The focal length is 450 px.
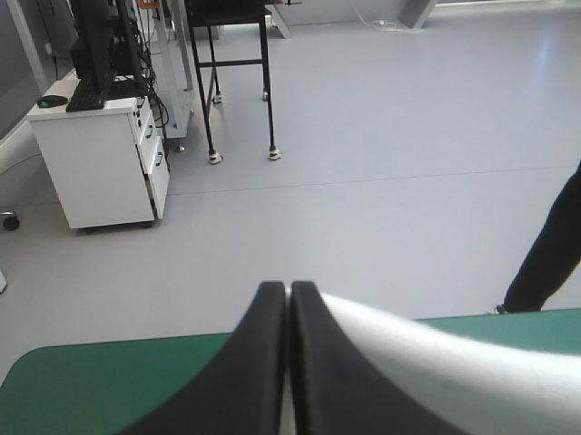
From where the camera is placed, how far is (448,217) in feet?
6.651

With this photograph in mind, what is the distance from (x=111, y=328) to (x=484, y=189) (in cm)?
175.7

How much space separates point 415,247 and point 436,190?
17.93 inches

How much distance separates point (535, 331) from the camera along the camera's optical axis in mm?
560

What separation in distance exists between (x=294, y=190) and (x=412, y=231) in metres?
0.636

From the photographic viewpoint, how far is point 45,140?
1.881 metres

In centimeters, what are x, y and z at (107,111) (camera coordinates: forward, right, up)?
(184.4, -73.1, 34.1)

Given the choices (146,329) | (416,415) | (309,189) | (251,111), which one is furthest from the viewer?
(251,111)

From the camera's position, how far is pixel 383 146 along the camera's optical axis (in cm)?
260.7

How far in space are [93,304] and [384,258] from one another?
45.41 inches

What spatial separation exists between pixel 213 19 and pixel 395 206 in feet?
3.958

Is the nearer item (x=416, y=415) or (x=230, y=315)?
(x=416, y=415)

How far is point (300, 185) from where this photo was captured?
233.0cm

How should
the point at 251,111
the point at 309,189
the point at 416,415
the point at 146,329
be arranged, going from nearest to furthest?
the point at 416,415 → the point at 146,329 → the point at 309,189 → the point at 251,111

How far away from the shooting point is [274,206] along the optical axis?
219.5cm

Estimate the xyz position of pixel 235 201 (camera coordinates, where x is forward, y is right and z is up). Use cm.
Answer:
(225.0, -25.7, -3.2)

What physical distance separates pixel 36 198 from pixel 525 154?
102.68 inches

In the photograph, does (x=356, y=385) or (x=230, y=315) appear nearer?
(x=356, y=385)

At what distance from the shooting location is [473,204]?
6.877 feet

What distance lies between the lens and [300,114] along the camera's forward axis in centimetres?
306.2

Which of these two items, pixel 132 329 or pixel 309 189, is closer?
pixel 132 329

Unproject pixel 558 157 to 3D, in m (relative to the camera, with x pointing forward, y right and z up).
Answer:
(2.376, 1.424, 0.200)

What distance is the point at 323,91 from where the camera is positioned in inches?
132.44
